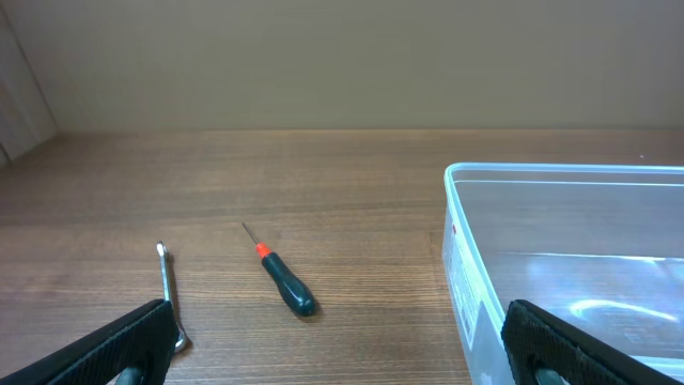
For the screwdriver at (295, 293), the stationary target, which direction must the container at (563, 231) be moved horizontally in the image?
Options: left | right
left
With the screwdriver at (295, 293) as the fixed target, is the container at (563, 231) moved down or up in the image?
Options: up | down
down
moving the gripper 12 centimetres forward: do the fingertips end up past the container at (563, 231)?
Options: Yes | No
No
